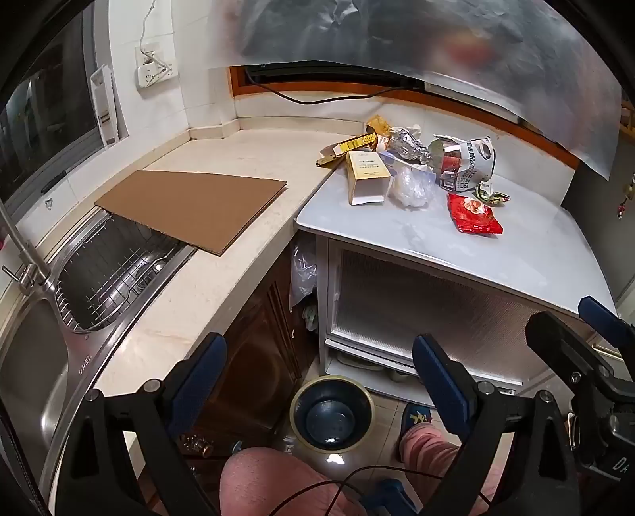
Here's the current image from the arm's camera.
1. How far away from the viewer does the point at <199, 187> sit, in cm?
Somewhere near 38 cm.
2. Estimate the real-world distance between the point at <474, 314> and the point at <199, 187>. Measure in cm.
About 52 cm.
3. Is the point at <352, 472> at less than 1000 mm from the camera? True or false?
True.
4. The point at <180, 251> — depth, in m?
Looks like 0.28 m.
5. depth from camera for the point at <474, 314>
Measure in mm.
Close to 342 mm.
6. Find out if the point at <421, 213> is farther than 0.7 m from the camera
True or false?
False.
